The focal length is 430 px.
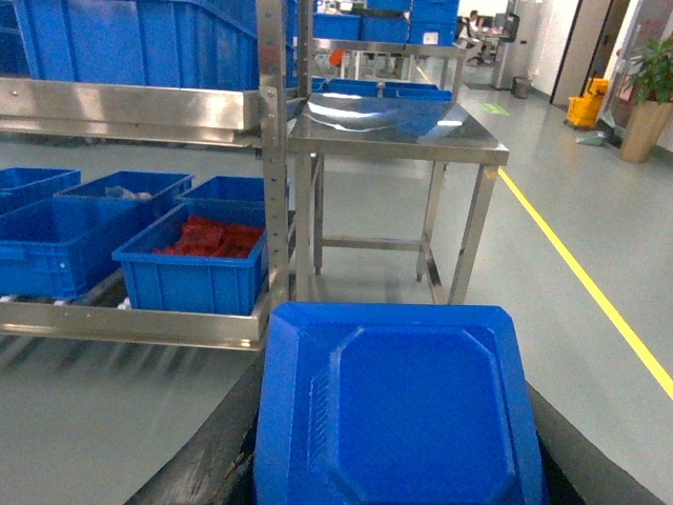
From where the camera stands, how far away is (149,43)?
30.54 inches

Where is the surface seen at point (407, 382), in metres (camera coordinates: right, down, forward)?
(0.010, 0.019, 0.067)

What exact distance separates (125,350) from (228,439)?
5.236ft

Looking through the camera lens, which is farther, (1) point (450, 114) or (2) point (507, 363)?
(1) point (450, 114)

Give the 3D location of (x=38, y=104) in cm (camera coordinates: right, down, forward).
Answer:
(-58.8, -30.4, 80.8)

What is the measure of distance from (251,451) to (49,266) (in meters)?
1.29

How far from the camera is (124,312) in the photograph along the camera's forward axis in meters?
1.08

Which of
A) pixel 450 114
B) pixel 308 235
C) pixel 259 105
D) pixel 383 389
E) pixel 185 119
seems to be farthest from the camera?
pixel 450 114

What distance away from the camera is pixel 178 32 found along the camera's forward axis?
76.7 cm

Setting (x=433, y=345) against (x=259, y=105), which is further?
(x=259, y=105)

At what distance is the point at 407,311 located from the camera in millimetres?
72

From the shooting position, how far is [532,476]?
2.53 inches

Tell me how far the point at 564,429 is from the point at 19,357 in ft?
5.80

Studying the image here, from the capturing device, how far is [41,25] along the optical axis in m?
0.76

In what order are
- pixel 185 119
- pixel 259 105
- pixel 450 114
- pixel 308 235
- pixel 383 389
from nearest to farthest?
pixel 383 389 → pixel 185 119 → pixel 259 105 → pixel 308 235 → pixel 450 114

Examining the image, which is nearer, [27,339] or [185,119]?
[185,119]

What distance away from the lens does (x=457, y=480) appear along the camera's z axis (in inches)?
2.42

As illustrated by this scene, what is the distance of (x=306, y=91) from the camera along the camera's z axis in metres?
1.51

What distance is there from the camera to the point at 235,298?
1.10 meters

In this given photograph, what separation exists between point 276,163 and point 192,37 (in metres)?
0.31

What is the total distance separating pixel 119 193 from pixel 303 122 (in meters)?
0.92

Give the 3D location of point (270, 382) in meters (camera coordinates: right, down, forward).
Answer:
(-0.012, 0.019, 0.069)

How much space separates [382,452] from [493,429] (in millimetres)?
17
